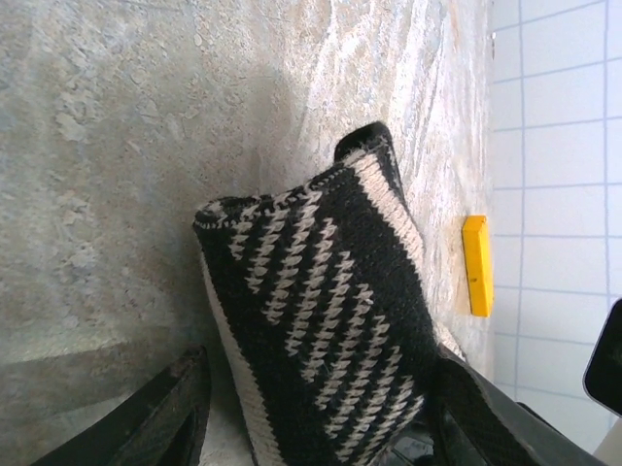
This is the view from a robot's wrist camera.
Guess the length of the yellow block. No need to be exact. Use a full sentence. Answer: Lengthwise, the yellow block comes in at around 9 centimetres.
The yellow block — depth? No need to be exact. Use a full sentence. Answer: The camera's distance to the yellow block comes out to 32 centimetres.
